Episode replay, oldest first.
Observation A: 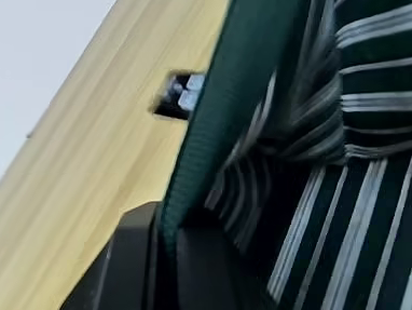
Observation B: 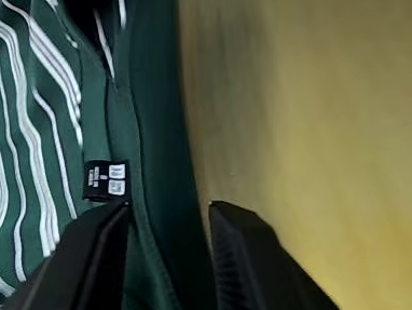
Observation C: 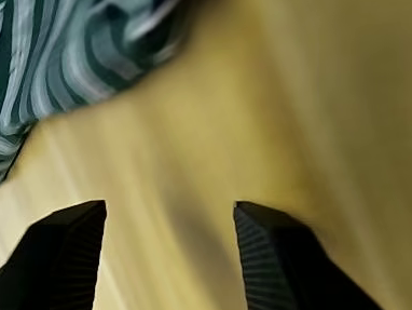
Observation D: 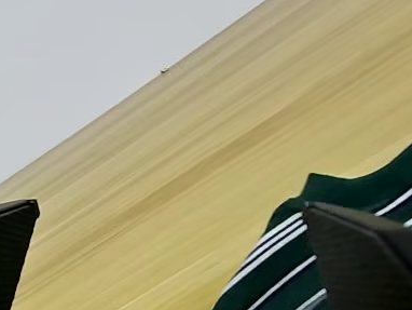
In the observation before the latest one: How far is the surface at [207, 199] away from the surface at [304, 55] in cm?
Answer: 5.5cm
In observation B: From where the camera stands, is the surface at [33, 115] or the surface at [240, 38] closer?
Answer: the surface at [240, 38]
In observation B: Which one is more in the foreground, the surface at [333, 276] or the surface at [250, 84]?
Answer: the surface at [333, 276]
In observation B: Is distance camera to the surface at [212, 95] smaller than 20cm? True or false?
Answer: true
